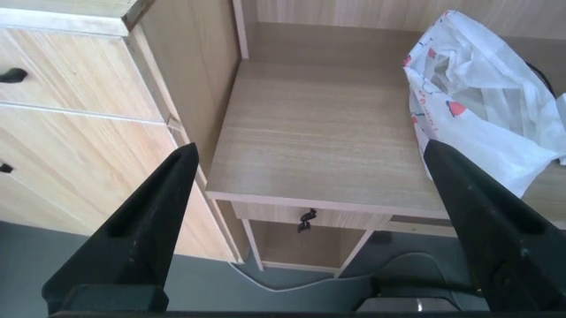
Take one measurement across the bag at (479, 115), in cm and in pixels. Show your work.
Actual span ≈ 25.2 cm
Opposite edges: (408, 54), (543, 171)
Span in pixels = sqrt((543 - 408)^2 + (171 - 54)^2) = 179 px
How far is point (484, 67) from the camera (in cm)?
52.5
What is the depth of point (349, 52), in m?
0.62
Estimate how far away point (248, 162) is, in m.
0.46
